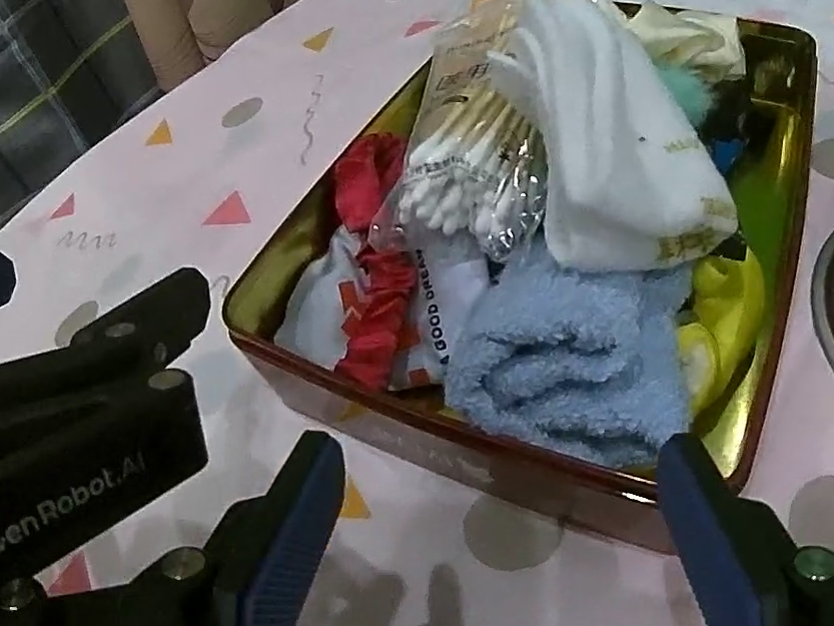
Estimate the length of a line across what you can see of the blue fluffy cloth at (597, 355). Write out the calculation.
True size ≈ 5.7 cm
Opposite edges: (460, 330), (683, 372)
Apparent size = √((683 − 460)² + (372 − 330)²) = 227 px
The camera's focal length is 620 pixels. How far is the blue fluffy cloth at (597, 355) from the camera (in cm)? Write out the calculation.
Depth = focal length × true size / apparent size = 620 × 5.7 / 227 = 15.6 cm
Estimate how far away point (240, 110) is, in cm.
38.4
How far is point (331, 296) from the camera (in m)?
0.22
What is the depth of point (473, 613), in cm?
16.5
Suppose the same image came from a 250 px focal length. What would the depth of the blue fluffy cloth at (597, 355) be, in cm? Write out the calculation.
Depth = focal length × true size / apparent size = 250 × 5.7 / 227 = 6.3 cm
